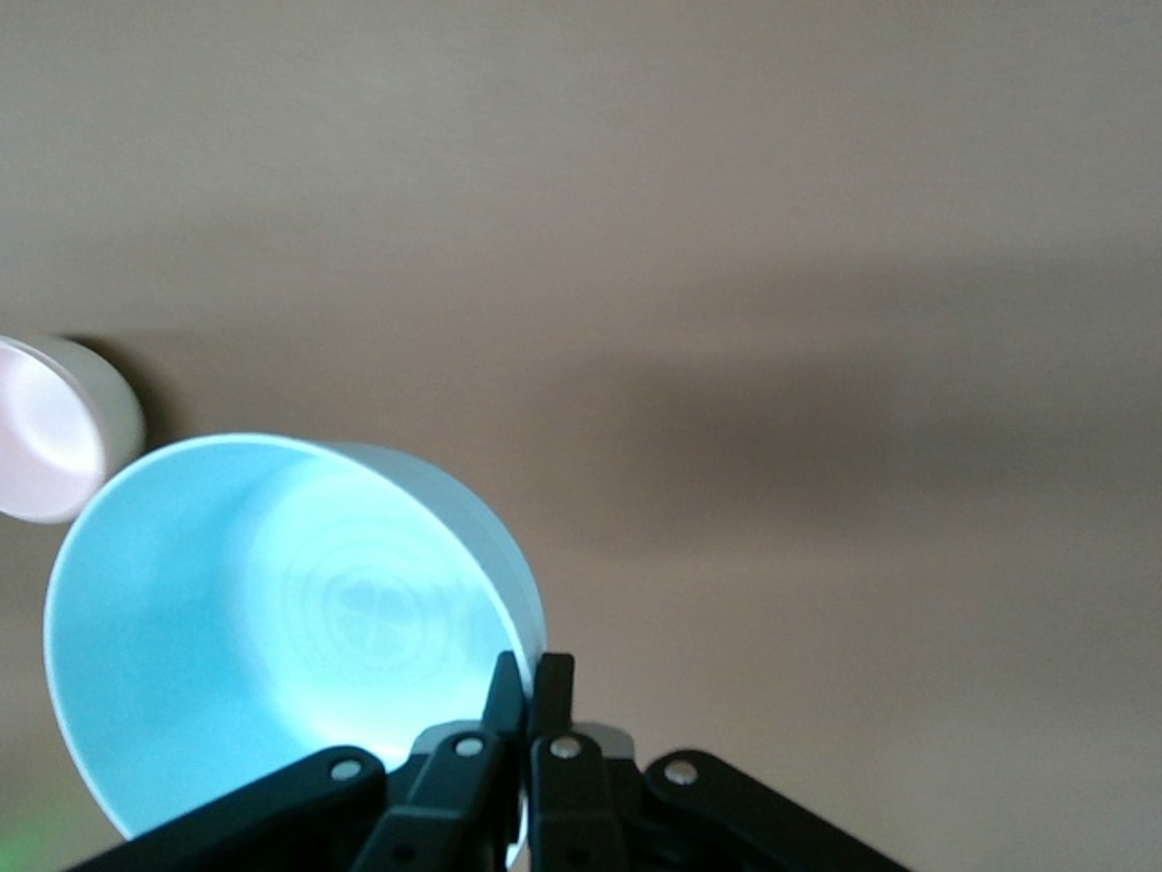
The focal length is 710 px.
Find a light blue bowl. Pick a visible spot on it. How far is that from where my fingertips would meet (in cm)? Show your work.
Where the fingertips would meet: at (539, 694), depth ≈ 16.4 cm
Light blue bowl: at (267, 600), depth ≈ 19.4 cm
Ahead = object depth − fingertip depth = 19.4 − 16.4 = 3.0 cm
Right of the fingertips ≈ -7.7 cm
Down from the fingertips ≈ -1.5 cm
Distance = √(ahead² + right² + down²) = √(3.0² + (-7.7)² + (-1.5)²) = 8.4 cm
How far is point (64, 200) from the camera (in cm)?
42.3
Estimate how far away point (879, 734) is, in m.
0.477
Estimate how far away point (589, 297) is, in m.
0.402
